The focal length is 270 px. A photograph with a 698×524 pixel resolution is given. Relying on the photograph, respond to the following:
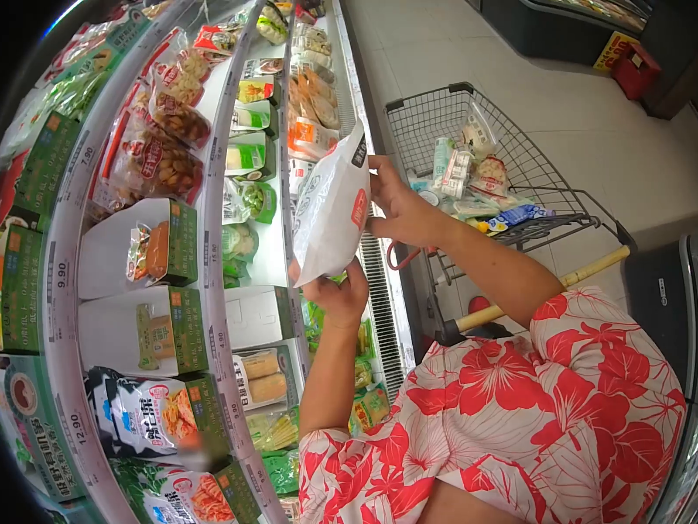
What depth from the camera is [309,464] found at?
289 mm

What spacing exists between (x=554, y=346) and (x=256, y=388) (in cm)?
61.1

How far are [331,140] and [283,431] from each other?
1074mm

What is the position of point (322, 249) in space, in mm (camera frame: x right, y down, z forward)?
(-22, -10, 221)

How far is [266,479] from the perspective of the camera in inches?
13.75

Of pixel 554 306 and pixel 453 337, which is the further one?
pixel 453 337

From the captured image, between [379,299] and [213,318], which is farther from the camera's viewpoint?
[379,299]

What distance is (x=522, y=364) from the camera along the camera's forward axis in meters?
0.22

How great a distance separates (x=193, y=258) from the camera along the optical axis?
0.41 m

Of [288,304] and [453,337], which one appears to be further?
[288,304]

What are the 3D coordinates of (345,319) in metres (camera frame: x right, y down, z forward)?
(-0.005, 0.076, 0.352)

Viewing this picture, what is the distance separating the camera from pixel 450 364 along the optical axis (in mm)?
372

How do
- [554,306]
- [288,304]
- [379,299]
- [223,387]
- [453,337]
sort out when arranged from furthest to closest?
[379,299]
[288,304]
[453,337]
[223,387]
[554,306]

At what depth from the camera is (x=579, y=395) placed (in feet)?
0.44

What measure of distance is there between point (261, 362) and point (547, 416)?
573 millimetres

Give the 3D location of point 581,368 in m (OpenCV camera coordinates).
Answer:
(0.199, 0.092, 0.153)

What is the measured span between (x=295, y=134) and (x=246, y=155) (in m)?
0.33

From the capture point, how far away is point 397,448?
231 mm

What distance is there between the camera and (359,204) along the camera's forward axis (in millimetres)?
247

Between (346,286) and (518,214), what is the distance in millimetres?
644

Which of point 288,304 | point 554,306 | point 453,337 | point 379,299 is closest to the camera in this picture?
point 554,306

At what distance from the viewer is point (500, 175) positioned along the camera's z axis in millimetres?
820

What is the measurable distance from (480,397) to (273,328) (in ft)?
1.87
